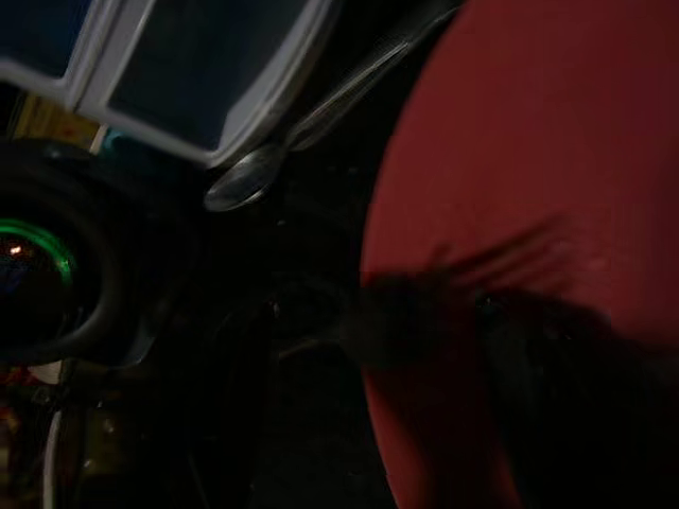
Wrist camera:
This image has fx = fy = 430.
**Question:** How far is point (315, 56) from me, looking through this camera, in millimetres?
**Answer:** 257 millimetres

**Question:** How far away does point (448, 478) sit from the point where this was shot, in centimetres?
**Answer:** 10.7 centimetres

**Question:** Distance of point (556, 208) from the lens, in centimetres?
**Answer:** 10.8 centimetres

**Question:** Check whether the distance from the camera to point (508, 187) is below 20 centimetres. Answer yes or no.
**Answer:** yes

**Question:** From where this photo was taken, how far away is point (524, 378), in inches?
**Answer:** 3.2 inches

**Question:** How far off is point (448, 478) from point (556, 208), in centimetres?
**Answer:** 7.3 centimetres

